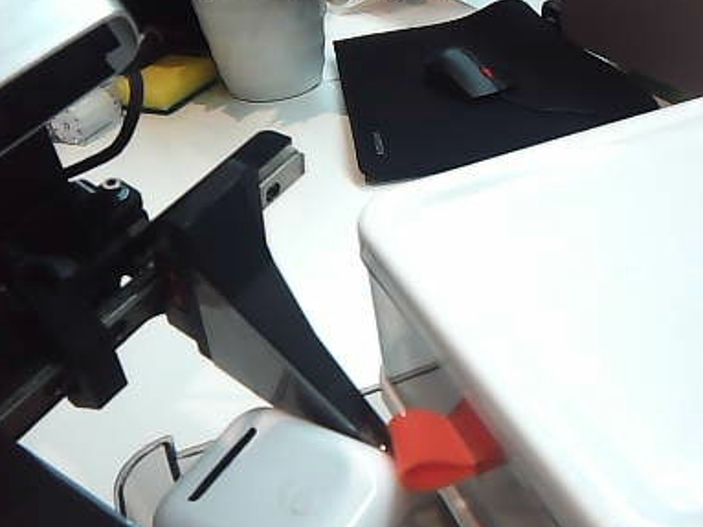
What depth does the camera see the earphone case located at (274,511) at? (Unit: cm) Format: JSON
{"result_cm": 17.1}
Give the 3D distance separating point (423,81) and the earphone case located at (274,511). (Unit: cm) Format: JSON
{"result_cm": 71.3}
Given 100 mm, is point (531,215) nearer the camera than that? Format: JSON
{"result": false}
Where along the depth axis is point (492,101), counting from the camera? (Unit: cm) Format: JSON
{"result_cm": 77.8}
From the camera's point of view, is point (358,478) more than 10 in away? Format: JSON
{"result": false}
